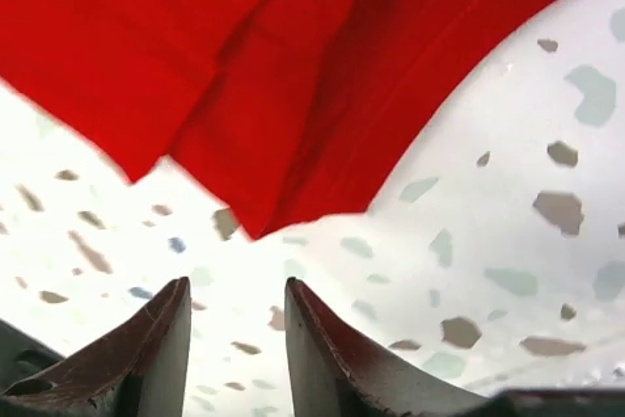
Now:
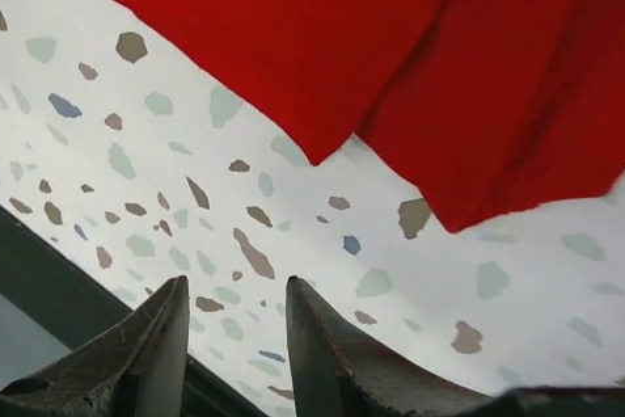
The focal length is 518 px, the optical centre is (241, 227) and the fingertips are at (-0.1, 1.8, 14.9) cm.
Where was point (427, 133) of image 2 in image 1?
[226, 158]
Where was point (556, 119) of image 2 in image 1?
[324, 154]
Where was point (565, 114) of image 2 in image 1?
[330, 150]
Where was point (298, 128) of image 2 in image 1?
[117, 152]
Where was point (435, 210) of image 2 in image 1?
[240, 220]
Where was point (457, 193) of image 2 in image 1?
[256, 207]
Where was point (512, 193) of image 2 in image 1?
[299, 208]
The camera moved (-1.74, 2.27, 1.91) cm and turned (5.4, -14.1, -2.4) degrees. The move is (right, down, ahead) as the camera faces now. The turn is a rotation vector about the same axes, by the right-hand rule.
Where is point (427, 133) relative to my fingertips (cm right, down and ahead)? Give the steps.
Same point in image 1: (226, 158)
Lens distortion: small
Corrected for the turn = (226, 158) rotated by (-5.4, 14.1, 2.4) degrees = (357, 209)
Shift in y = 209 - 133 = 76 px
Pixels from centre = 209 - 227 = -18 px
Depth = (focal length × move down - pixels from centre × move ahead) / shift = (518 × 2.27 - (-18) × 1.91) / 76 = (1175.86 - (-34.38)) / 76 = 1210.24 / 76 = 15.9 cm
Right of the camera = (x - centre x) × depth / focal length = (427 - 241) × 15.9 / 518 = 5.7 cm
Down from the camera = (y - centre y) × depth / focal length = (133 - 227) × 15.9 / 518 = -2.9 cm
From the fingertips = (right, down, depth) - fingertips = (5.7, -2.9, 15.9) - (-0.1, 1.8, 14.9) = (5.8, -4.7, 1.0) cm
Between the fingers? no
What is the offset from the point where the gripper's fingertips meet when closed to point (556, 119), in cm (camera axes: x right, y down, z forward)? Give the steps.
Same point in image 1: (324, 154)
Lens distortion: small
Corrected for the turn = (324, 154) rotated by (-5.4, 14.1, 2.4) degrees = (464, 207)
Shift in x = 464 - 556 = -92 px
Pixels from centre = 464 - 241 = 223 px
Depth = (focal length × move right - pixels from centre × move ahead) / shift = (518 × (-1.74) - 223 × 1.91) / (-92) = (-901.32 - 425.93) / (-92) = -1327.25 / (-92) = 14.4 cm
Right of the camera ≈ 8.9 cm
Down from the camera ≈ -3.0 cm
From the fingertips = (right, down, depth) - fingertips = (8.9, -3.0, 14.4) - (-0.1, 1.8, 14.9) = (9.0, -4.8, -0.5) cm
Between the fingers? no
